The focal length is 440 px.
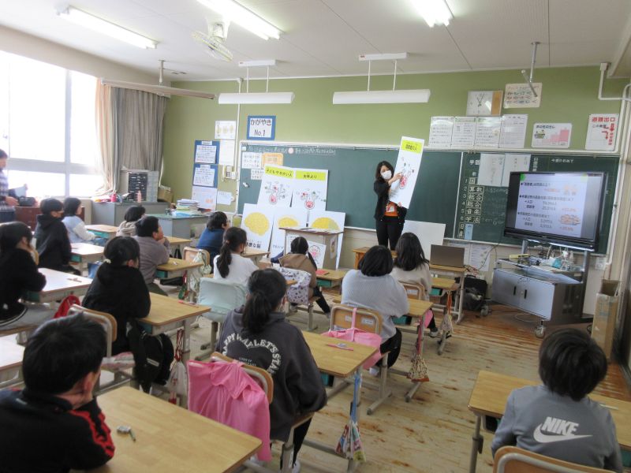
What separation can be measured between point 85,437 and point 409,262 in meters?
3.10

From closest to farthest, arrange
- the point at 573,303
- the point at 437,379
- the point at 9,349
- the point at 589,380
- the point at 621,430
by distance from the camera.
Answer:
the point at 589,380, the point at 621,430, the point at 9,349, the point at 437,379, the point at 573,303

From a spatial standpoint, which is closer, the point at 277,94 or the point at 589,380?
the point at 589,380

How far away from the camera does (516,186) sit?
18.3 ft

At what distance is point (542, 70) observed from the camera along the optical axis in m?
5.64

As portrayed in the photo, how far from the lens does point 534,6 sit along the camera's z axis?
3.87 meters

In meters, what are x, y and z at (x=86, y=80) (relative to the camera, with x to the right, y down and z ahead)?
(-3.66, -2.50, 7.05)

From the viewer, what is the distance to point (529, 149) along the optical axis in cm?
568

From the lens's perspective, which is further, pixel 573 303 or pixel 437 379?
pixel 573 303

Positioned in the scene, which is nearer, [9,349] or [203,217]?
[9,349]

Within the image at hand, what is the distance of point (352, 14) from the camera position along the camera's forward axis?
14.3 ft

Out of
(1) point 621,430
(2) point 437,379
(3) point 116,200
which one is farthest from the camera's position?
(3) point 116,200

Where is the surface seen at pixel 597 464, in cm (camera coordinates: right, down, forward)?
(84, 68, 131)

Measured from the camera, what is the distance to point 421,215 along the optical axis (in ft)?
20.9

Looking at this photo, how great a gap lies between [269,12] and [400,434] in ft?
13.0

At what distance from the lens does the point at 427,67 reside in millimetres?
6066

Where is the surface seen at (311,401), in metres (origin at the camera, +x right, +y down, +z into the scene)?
(-0.02, 0.69, 1.84)

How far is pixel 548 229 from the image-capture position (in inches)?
205

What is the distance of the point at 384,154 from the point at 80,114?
4.89m

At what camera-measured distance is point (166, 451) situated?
4.02ft

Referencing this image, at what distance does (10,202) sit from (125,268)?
397 cm

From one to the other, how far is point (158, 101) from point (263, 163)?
2445 mm

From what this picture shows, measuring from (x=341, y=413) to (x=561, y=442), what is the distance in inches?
69.5
